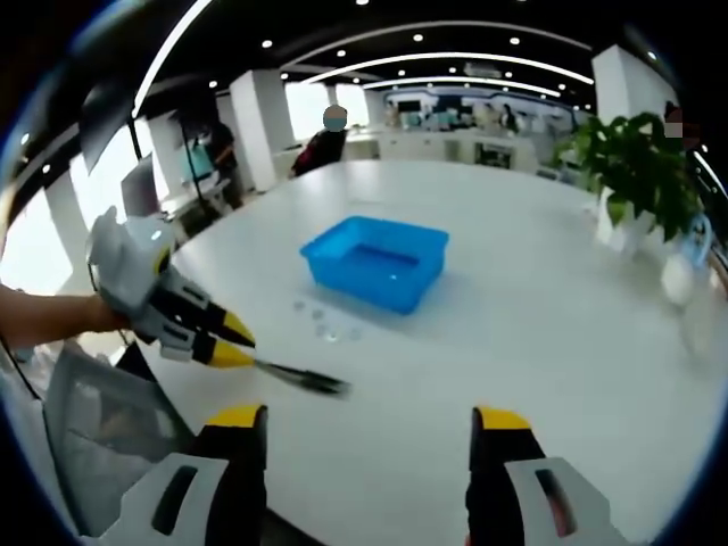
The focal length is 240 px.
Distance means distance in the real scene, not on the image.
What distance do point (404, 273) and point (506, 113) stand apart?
4935mm

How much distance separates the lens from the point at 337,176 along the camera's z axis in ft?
2.849

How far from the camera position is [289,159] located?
318.3cm

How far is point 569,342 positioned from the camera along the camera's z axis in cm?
20.1

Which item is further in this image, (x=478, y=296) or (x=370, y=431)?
(x=478, y=296)

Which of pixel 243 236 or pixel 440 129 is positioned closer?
pixel 243 236

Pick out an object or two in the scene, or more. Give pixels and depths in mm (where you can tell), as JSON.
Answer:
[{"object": "potted plant", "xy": [631, 159]}, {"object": "blue container", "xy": [370, 286], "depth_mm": 277}]

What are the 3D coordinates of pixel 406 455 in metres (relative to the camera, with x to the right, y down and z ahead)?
(0.031, 0.133, 0.157)

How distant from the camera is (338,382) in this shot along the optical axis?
0.718 feet

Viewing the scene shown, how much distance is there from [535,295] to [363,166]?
91.1cm

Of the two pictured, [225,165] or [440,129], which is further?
[440,129]

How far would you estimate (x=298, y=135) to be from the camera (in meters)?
3.691

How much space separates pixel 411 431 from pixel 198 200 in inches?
86.15

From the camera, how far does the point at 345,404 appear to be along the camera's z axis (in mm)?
201

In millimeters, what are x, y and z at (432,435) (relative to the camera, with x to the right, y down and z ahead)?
(54, 121, 167)

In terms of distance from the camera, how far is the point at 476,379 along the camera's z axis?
20.0 cm

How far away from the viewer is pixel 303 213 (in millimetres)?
598

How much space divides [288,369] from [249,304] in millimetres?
149
